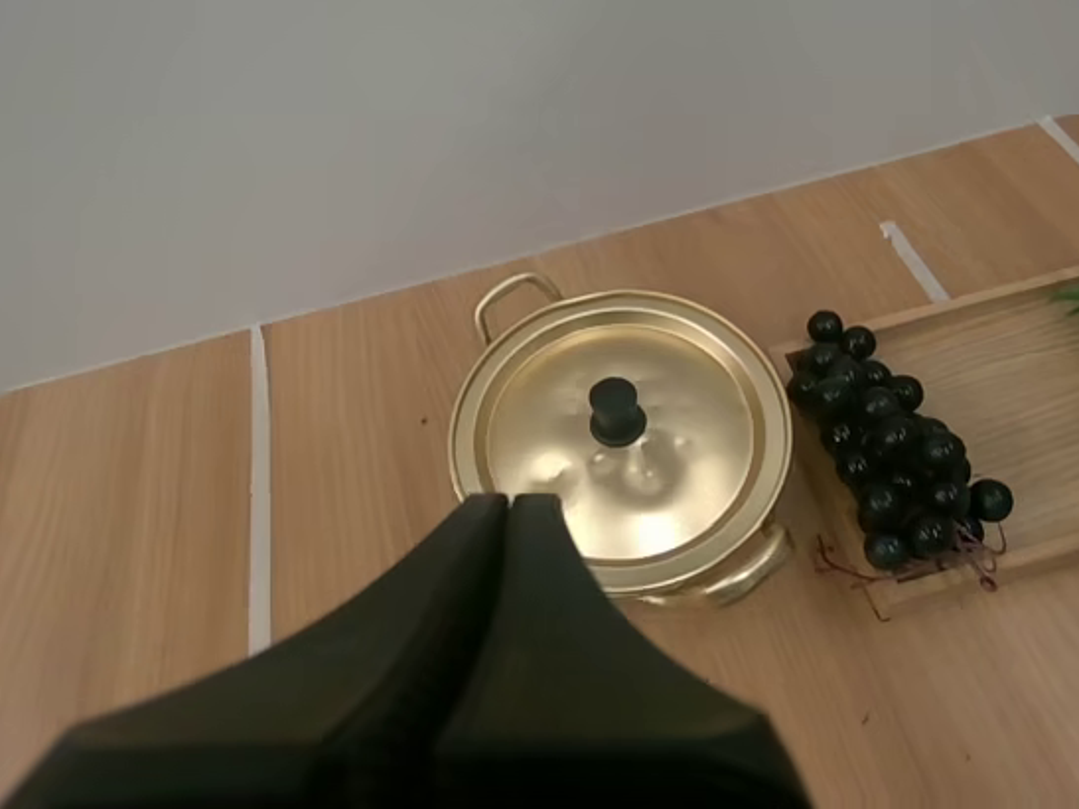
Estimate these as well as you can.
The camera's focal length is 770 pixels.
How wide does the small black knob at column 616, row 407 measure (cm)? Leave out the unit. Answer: 2.5
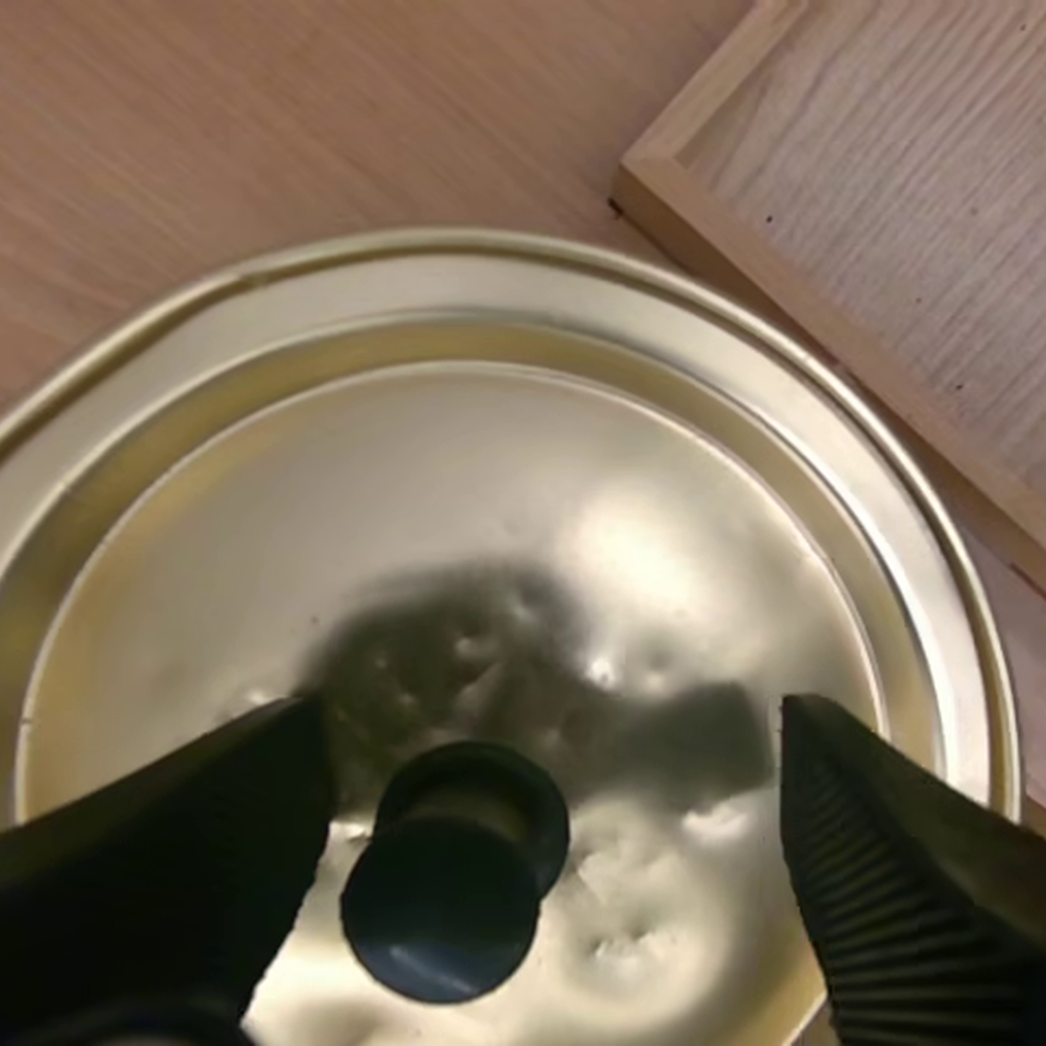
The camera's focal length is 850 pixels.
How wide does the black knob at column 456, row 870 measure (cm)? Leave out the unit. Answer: 2.1
